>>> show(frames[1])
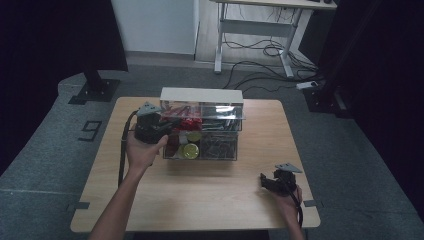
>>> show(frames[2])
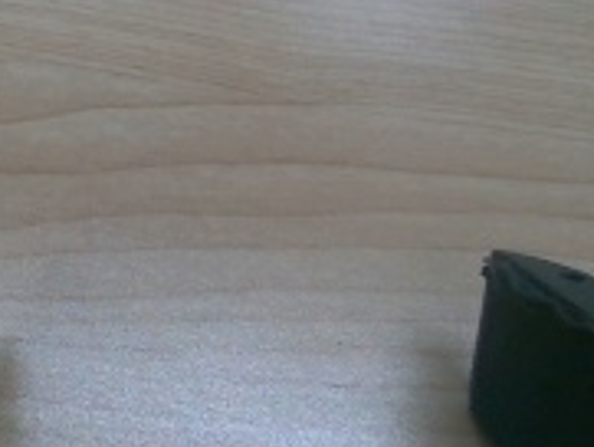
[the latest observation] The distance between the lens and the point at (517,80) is 0.149 m.
